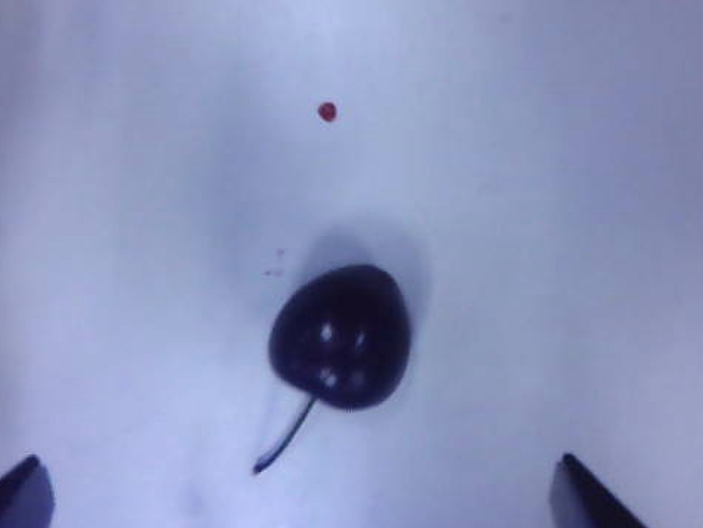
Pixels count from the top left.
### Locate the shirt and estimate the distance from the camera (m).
I can't find the shirt in this picture.

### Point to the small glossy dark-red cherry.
(342,337)

